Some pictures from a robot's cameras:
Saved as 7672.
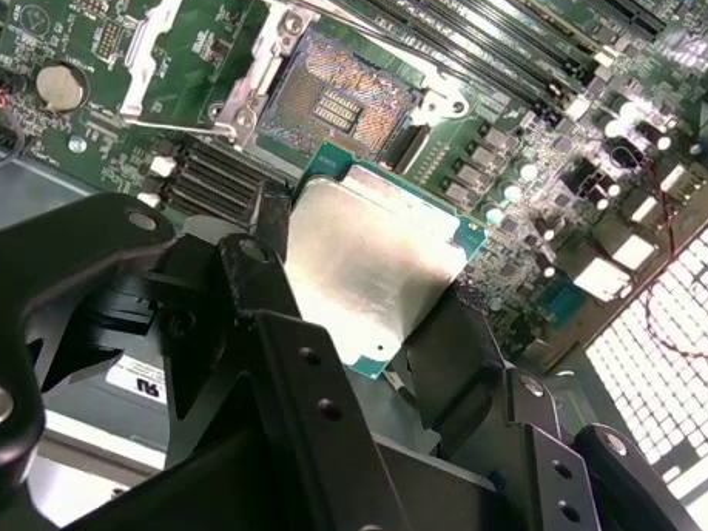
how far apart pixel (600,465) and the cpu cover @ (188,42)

0.234 m

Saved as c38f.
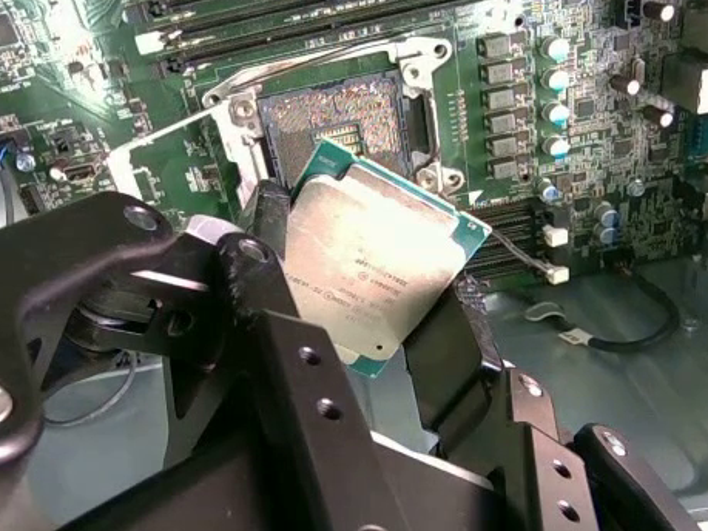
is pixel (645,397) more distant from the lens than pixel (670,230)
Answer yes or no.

no

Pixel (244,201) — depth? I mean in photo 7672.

0.301 m

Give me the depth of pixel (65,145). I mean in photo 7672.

0.284 m

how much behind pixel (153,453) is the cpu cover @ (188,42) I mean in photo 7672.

0.082 m

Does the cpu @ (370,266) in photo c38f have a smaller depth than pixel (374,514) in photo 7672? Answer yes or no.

no

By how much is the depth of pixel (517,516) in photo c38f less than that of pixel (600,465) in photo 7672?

0.023 m

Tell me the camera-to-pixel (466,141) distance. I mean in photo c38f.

0.269 m

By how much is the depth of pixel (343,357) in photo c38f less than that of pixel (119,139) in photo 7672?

0.128 m

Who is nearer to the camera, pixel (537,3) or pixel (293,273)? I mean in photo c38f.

pixel (293,273)

